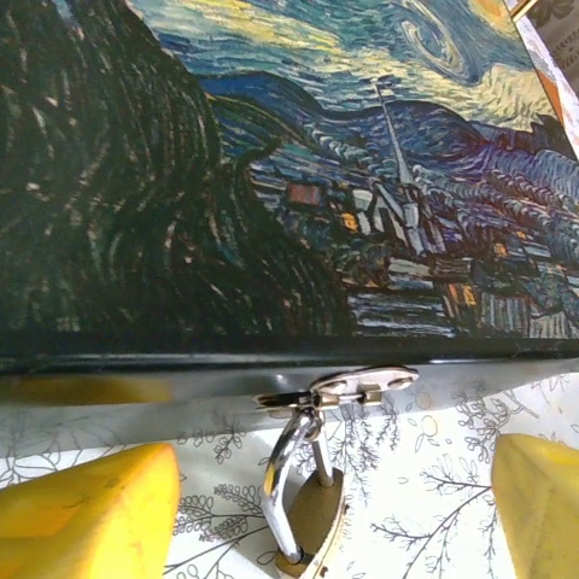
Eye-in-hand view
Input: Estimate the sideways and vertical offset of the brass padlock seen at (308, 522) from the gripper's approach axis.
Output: 0.007 meters left and 0.039 meters down.
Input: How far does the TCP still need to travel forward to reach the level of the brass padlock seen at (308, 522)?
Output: 0.016 meters.
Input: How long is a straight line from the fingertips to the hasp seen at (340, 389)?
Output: 0.020 meters.
